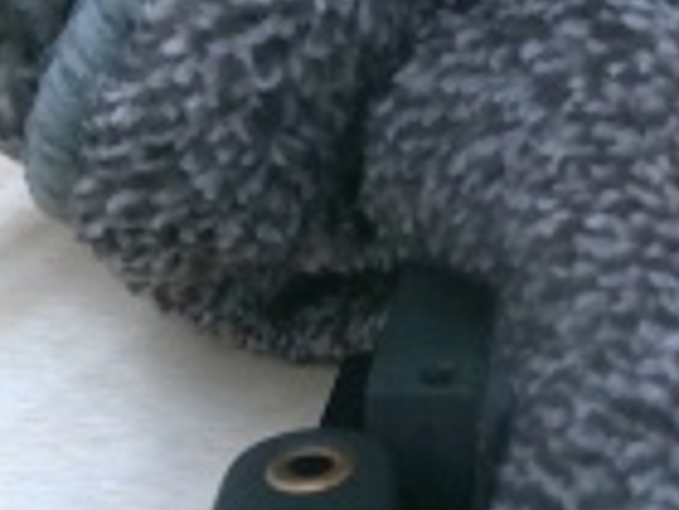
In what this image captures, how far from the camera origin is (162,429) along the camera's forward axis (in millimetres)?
113

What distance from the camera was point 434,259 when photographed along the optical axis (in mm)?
78

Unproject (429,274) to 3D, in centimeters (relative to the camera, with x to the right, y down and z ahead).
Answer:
(0.7, 0.1, 7.8)

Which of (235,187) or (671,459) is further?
(235,187)

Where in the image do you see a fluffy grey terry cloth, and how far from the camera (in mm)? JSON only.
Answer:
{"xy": [477, 138], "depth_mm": 72}

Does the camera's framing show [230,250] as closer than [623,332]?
No

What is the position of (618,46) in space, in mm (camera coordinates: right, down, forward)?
(19, -14, 69)

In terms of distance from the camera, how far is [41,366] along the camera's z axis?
115mm

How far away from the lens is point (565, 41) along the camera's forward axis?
2.77 inches

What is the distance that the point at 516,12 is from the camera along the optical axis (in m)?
0.072

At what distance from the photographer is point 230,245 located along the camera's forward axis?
8.2 centimetres

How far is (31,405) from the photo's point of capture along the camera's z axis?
114 millimetres

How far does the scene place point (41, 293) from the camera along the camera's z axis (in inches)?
4.63

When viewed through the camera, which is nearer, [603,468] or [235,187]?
[603,468]

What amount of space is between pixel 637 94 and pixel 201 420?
63 millimetres

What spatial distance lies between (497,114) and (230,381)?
5.4 centimetres

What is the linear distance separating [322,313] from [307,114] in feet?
0.079
